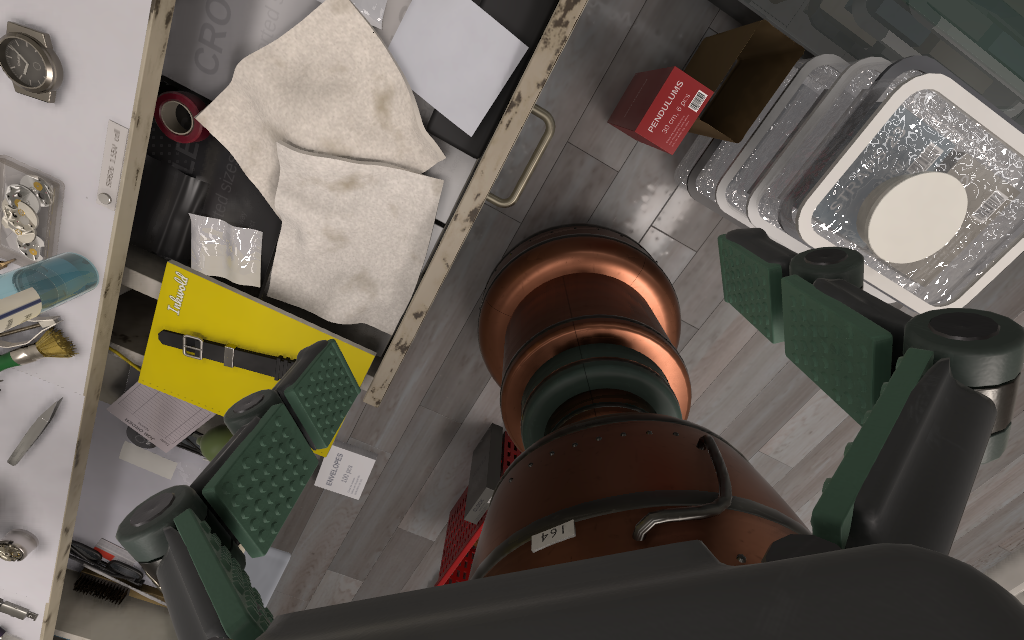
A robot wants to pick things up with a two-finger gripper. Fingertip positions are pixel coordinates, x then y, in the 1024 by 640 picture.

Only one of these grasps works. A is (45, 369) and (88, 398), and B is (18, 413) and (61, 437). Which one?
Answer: B

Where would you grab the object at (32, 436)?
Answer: [[15, 418], [55, 443]]

